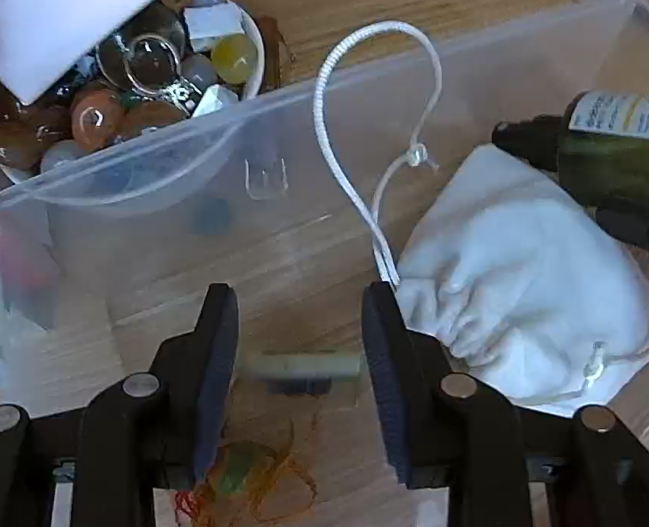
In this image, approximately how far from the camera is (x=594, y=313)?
13.1 cm

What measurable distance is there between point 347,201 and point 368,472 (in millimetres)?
103

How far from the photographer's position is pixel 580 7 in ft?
0.460

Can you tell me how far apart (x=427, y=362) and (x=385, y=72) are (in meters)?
0.079

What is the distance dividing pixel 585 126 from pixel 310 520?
15.7 centimetres

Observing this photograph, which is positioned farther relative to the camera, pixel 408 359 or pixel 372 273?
pixel 372 273

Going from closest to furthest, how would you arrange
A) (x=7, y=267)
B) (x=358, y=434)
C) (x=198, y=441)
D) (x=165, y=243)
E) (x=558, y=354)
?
(x=198, y=441), (x=7, y=267), (x=558, y=354), (x=358, y=434), (x=165, y=243)

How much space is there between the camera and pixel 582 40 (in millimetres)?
155

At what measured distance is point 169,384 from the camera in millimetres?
83

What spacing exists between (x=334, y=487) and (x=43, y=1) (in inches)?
6.85

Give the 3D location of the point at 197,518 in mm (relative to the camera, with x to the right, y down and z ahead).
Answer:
(-39, 84, 132)

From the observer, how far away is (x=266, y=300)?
0.565 ft

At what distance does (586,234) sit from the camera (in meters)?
0.133

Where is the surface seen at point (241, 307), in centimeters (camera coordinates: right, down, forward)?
(-3.0, 1.6, 17.0)

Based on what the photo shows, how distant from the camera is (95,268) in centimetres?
17.1

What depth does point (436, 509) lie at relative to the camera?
0.473 feet

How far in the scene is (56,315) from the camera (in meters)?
0.166

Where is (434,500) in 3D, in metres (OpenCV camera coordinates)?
(0.038, 0.084, 0.146)

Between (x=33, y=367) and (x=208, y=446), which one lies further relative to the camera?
(x=33, y=367)

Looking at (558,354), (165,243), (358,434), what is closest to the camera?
(558,354)

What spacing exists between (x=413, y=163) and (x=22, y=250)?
0.130 m

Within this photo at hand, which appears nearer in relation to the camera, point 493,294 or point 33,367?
point 493,294
